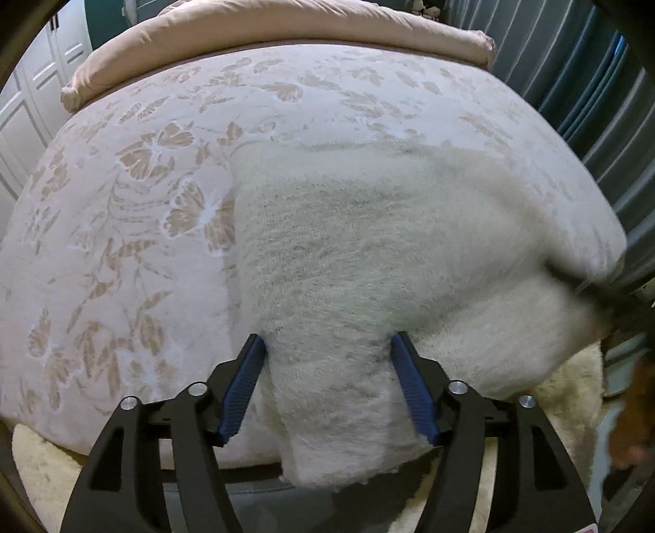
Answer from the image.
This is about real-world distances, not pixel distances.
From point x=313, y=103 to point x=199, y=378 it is thirty-eight centimetres.
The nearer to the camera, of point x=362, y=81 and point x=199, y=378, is point x=199, y=378.
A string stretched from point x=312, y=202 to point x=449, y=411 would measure thirteen centimetres.
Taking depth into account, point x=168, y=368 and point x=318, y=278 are fourteen centimetres apart.
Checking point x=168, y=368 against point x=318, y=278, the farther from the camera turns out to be point x=168, y=368.
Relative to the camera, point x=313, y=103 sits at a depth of thirty-two centimetres.
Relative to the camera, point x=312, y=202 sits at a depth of fifteen centimetres.
